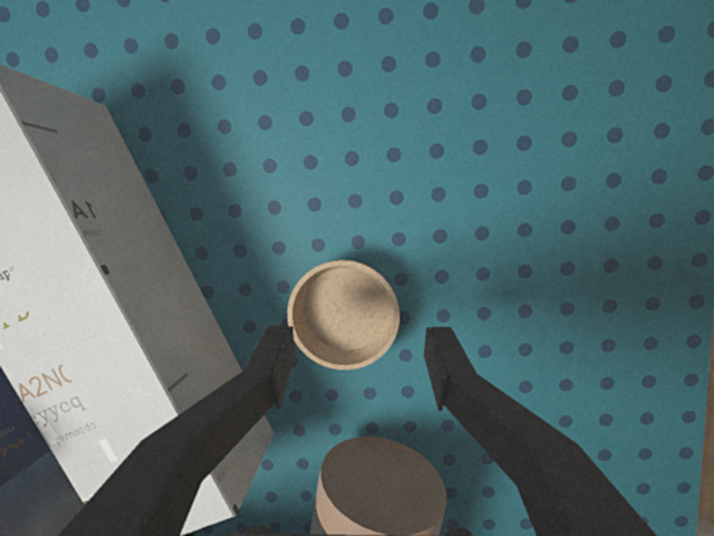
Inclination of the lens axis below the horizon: 81°
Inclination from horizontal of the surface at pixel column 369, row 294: 0°
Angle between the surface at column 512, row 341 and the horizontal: 0°
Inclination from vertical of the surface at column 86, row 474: 90°
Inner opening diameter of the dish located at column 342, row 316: 5 cm
